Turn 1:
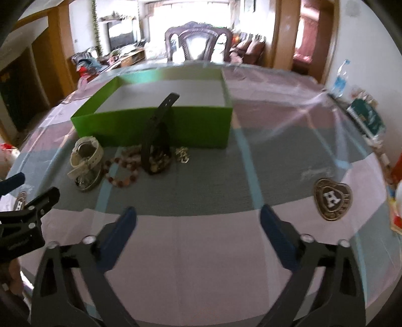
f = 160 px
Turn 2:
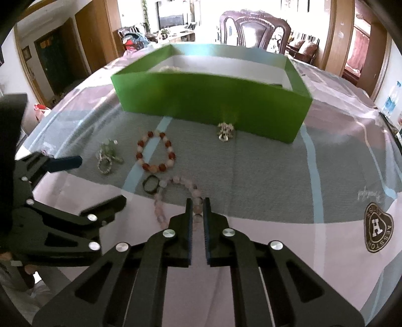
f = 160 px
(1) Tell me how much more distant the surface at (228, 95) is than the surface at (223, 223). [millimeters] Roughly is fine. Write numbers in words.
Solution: sixty-six millimetres
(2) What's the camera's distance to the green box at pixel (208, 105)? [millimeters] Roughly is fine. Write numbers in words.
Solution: one hundred seventy-eight millimetres
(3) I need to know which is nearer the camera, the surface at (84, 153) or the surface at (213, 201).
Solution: the surface at (213, 201)
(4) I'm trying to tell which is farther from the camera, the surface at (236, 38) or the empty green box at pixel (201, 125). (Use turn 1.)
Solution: the surface at (236, 38)
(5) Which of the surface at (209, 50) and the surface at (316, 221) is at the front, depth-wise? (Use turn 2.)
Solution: the surface at (316, 221)
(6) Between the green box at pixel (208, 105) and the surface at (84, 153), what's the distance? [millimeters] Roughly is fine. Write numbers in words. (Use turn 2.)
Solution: one hundred ninety-three millimetres
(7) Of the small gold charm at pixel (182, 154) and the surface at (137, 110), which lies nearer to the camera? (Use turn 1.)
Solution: the surface at (137, 110)
